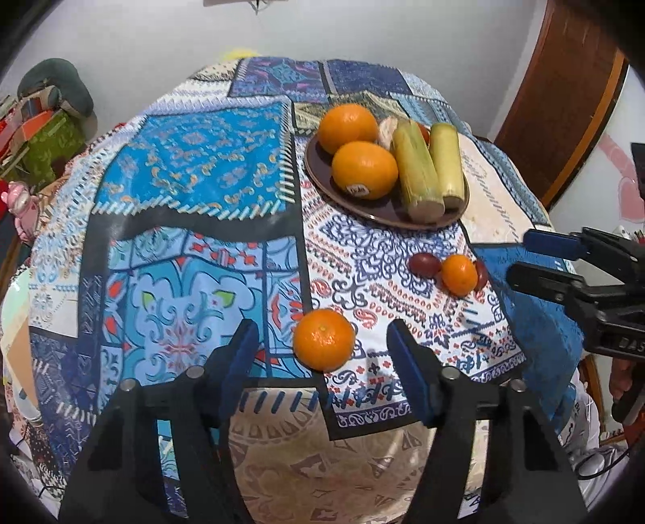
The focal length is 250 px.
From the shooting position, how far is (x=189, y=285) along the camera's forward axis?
0.15 metres

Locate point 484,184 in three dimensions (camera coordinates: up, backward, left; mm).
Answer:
(110, -297, -237)

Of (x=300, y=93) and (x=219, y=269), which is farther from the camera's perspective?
(x=300, y=93)

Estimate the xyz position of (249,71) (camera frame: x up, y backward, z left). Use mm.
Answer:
(389, -387, 152)

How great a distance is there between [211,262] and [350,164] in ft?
0.46

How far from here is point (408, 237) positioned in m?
0.22

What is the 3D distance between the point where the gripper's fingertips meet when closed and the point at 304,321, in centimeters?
1.5

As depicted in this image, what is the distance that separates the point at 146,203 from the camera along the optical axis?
187 mm

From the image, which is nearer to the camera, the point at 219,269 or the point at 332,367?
the point at 332,367

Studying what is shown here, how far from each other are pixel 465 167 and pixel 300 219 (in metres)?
0.28

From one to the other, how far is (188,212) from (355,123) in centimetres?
18.2

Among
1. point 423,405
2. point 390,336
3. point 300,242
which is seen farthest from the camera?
point 300,242

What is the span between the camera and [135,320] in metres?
0.15

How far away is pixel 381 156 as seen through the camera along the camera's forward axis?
0.20m

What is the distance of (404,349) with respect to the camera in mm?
88

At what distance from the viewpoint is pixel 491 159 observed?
13.65 inches

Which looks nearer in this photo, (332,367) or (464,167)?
(332,367)

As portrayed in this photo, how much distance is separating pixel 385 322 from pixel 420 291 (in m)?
0.04

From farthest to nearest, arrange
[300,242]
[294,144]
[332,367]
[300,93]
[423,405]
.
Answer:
[300,93] > [294,144] > [300,242] > [332,367] > [423,405]

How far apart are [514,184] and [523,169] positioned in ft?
5.78

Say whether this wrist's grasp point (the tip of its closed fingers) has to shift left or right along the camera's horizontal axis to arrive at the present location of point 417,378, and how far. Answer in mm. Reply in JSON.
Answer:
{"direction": "right", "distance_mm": 32}

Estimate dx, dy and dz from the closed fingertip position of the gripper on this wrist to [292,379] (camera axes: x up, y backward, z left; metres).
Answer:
(-0.035, -0.002, 0.018)

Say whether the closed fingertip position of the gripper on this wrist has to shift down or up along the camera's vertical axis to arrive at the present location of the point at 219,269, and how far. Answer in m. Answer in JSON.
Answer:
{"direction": "up", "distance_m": 0.027}

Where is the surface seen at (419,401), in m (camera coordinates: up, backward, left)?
(-0.047, -0.068, -0.032)

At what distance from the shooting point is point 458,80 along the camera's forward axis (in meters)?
1.21

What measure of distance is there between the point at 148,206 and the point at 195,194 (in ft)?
0.16

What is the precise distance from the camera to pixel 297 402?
0.389 ft
